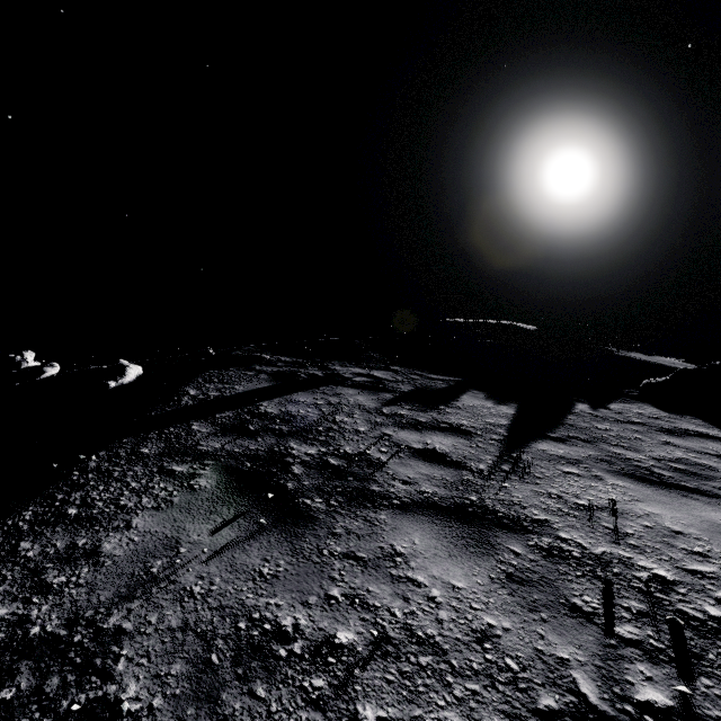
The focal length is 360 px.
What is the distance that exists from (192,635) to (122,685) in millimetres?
287

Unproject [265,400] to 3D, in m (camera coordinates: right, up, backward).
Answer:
(-1.52, -0.64, -5.75)

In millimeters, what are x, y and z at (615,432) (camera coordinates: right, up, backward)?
(3876, -1087, -5477)

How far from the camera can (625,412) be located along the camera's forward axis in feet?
22.1

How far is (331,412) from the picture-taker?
5363 mm

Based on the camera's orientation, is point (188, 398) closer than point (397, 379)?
Yes

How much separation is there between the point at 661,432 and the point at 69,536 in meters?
7.41

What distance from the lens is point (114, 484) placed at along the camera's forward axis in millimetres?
3064

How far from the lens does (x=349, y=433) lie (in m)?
4.61

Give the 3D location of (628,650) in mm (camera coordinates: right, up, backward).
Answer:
(1290, -1399, -1738)

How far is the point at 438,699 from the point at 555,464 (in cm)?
328

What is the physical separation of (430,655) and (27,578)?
222 cm

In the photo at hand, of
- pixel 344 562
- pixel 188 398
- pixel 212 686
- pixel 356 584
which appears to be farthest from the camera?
pixel 188 398

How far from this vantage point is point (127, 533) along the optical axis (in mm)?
2414

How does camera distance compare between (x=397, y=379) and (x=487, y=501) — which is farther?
(x=397, y=379)

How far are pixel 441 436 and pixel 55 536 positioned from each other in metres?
3.87

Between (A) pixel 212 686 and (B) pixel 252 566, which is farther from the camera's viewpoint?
(B) pixel 252 566

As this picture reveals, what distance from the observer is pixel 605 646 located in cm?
176

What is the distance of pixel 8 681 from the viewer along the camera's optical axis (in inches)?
58.1

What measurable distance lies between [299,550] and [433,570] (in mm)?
858

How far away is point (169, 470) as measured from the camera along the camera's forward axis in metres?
3.38

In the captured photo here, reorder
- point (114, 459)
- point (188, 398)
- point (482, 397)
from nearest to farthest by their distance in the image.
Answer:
point (114, 459)
point (188, 398)
point (482, 397)

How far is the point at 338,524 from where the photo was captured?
2.67m
